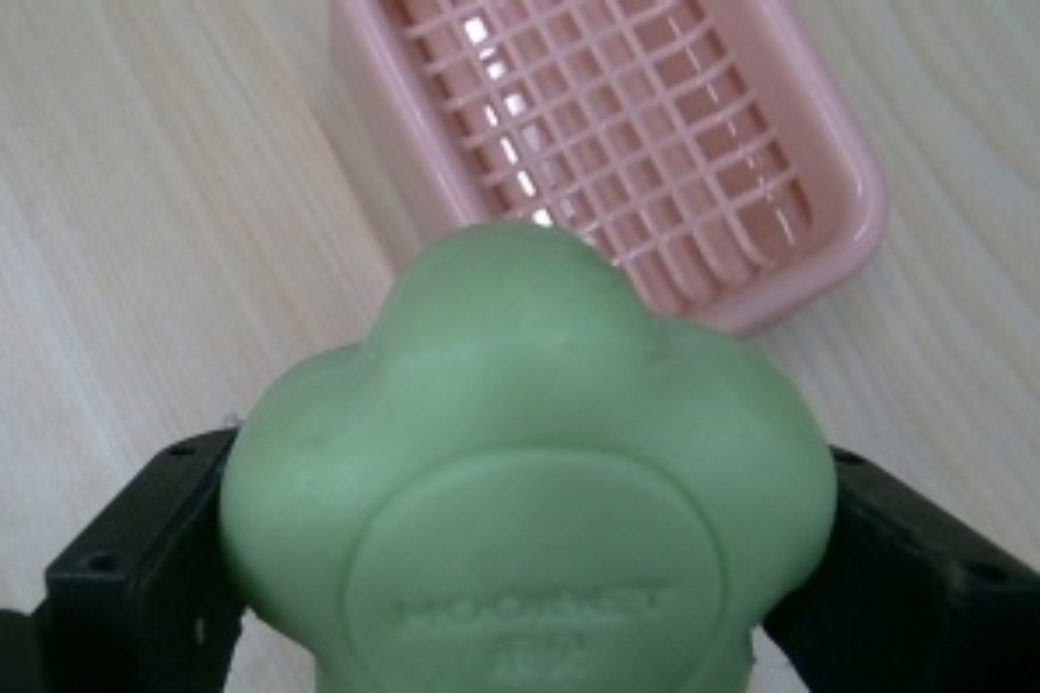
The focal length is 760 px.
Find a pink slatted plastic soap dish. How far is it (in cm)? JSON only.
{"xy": [632, 120], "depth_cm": 17.5}
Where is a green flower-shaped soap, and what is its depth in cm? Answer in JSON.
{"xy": [527, 495], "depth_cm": 6.6}
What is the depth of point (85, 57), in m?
0.186
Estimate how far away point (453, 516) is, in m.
0.067
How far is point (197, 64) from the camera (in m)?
0.187
